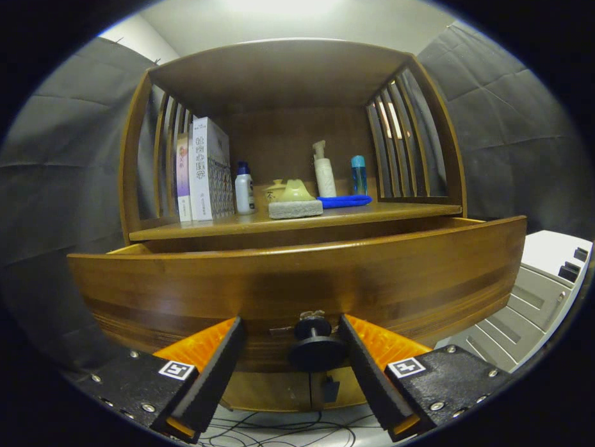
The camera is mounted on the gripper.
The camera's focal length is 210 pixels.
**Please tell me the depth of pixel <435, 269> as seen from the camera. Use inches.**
I'd estimate 6 inches.

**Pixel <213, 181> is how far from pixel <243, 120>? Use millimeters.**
I'd say 314 millimeters.

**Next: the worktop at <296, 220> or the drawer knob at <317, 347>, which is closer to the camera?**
I'd say the drawer knob.

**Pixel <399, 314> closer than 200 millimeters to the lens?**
yes

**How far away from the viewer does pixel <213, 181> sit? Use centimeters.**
The camera is 41 centimeters from pixel <213, 181>.

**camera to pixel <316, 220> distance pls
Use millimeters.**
262 millimeters.

